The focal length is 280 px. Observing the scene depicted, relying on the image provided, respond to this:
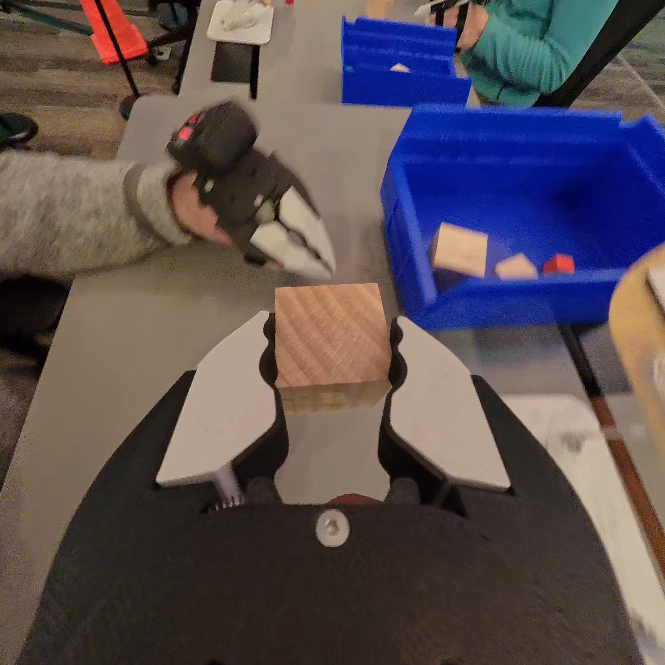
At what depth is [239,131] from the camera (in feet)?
0.578

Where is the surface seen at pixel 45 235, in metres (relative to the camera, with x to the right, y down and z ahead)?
(-0.306, -0.103, 0.297)

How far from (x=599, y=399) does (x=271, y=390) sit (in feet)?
1.324

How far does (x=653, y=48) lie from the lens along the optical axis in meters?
2.487

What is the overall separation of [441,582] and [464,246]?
11.79 inches

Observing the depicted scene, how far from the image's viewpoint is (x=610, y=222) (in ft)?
1.167

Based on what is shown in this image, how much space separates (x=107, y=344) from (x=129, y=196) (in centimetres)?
15.6

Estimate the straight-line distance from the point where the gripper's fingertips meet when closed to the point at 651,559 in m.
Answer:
0.384

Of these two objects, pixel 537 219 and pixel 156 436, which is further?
pixel 537 219

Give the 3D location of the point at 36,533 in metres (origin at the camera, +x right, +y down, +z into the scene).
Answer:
(-0.244, 0.165, 0.229)

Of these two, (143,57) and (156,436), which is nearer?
(156,436)

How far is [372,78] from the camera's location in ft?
1.964

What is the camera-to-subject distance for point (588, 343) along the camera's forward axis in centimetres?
34.6

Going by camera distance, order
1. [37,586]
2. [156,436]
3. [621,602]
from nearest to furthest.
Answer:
[621,602], [156,436], [37,586]

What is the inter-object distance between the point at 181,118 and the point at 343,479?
57.2 cm

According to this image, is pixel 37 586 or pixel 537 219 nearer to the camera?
pixel 37 586

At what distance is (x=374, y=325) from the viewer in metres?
0.125

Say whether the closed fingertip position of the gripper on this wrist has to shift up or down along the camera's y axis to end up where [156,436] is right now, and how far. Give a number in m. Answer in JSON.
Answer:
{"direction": "down", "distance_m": 0.034}

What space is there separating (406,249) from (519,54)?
924 mm

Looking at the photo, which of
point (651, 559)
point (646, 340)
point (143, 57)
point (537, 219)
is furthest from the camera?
point (143, 57)

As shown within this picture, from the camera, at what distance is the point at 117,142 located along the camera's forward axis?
1531 mm

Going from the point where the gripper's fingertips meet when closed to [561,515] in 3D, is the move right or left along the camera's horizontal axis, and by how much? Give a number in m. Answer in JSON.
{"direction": "right", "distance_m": 0.046}

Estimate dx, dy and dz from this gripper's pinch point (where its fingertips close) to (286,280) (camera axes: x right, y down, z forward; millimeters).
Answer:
(-58, -58, 201)

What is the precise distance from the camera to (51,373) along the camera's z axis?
28.0 cm

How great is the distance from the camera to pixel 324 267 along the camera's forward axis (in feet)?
0.983

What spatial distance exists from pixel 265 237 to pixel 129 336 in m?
0.184

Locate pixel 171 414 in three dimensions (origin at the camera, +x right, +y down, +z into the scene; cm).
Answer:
(-4.4, 2.2, 7.6)
